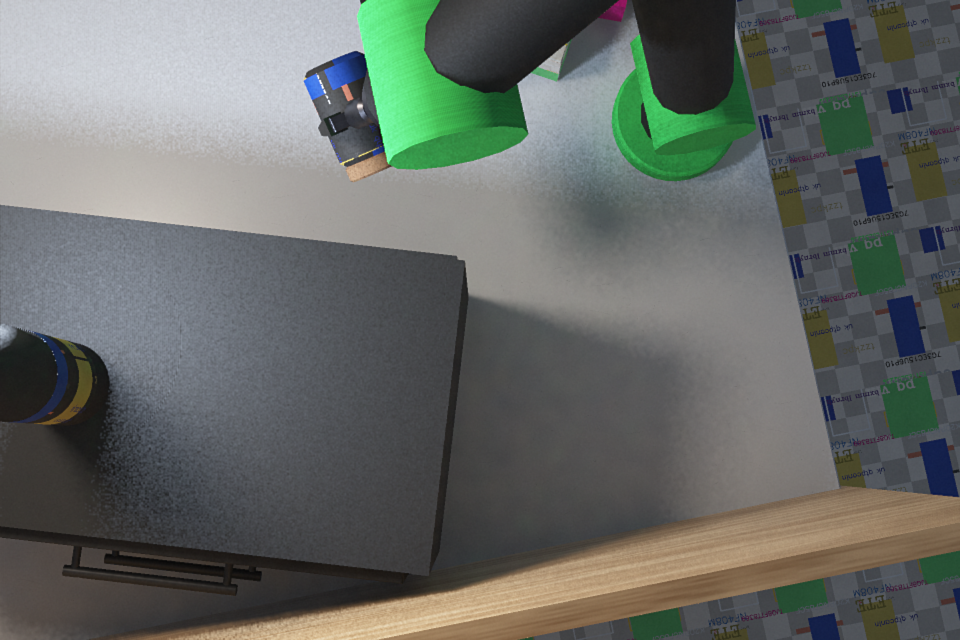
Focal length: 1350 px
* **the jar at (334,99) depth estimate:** 4.0 feet
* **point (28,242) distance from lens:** 4.1 feet
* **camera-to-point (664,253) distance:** 5.1 feet
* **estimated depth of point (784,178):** 7.6 feet
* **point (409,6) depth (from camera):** 3.2 feet
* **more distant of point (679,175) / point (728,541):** Point (679,175)
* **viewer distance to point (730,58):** 4.0 feet
